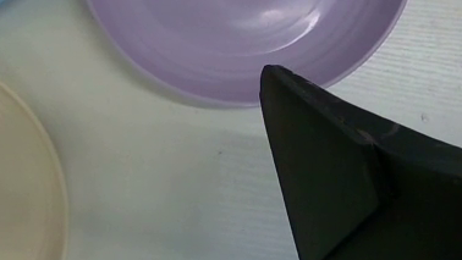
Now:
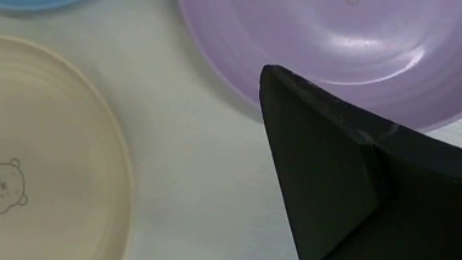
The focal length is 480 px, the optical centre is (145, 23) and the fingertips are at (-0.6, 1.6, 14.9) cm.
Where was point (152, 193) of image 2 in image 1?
[84, 188]
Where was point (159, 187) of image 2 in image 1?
[91, 181]
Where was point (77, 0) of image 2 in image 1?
out of view
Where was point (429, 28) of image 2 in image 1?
out of view
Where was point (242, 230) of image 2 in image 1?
[178, 209]
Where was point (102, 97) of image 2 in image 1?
[23, 101]
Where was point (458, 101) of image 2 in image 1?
[353, 55]
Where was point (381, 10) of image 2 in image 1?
out of view
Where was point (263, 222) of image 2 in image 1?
[198, 199]
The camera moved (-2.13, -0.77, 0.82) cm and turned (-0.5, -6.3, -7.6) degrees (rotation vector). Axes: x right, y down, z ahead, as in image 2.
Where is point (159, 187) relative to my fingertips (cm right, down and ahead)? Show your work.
Match in image 1: (91, 181)
Lens distortion: small
With the camera's turn undone = (91, 181) rotated by (0.5, 6.3, 7.6) degrees = (124, 170)
Parallax in x = 124 - 159 = -35 px
Pixels from centre = 124 - 145 = -21 px
Depth = (focal length · move right - pixels from centre · move ahead) / parallax = (480 · (-2.13) - (-21) · 0.82) / (-35) = (-1022.4 - (-17.22)) / (-35) = -1005.18 / (-35) = 28.7 cm
Right of the camera = (x - centre x) · depth / focal length = (159 - 145) · 28.7 / 480 = 0.8 cm
Down from the camera = (y - centre y) · depth / focal length = (187 - 23) · 28.7 / 480 = 9.8 cm
Offset = (right, down, depth) - fingertips = (0.8, 9.8, 28.7) - (-0.6, 1.6, 14.9) = (1.4, 8.2, 13.8) cm
Between the fingers? no
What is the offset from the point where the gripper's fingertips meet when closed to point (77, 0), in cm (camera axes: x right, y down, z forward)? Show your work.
Match in image 1: out of view, so can't triangulate
Depth by eye ≈ 29.4 cm
Right of the camera = (x - centre x) · depth / focal length = (77 - 145) · 29.4 / 480 = -4.2 cm
Down from the camera = (y - centre y) · depth / focal length = (0 - 23) · 29.4 / 480 = -1.4 cm
Offset = (right, down, depth) - fingertips = (-4.2, -1.4, 29.4) - (-0.6, 1.6, 14.9) = (-3.6, -3.0, 14.5) cm
Between the fingers? no
